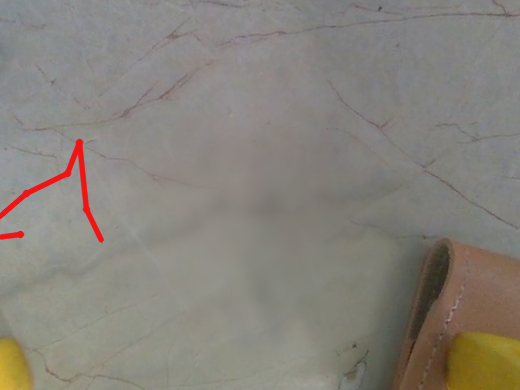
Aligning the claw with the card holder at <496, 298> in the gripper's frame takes 57mm to the right and 12mm up.
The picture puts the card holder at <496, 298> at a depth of 91mm.
